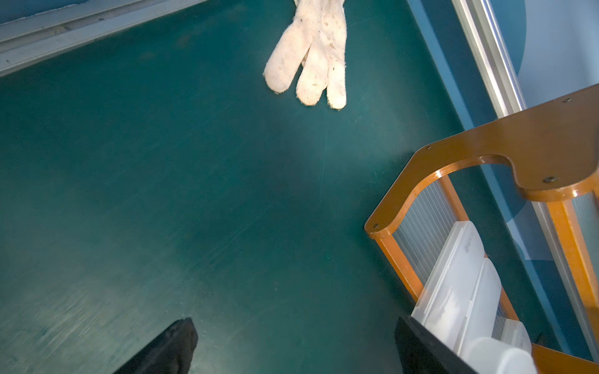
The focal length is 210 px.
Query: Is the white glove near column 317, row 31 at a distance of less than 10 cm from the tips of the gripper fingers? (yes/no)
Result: no
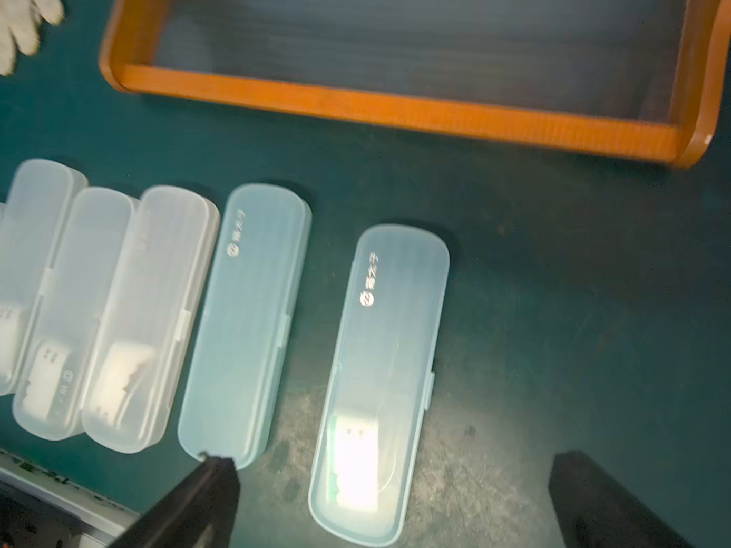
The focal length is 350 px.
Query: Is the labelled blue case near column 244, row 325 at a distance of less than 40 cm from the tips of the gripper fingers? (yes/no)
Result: yes
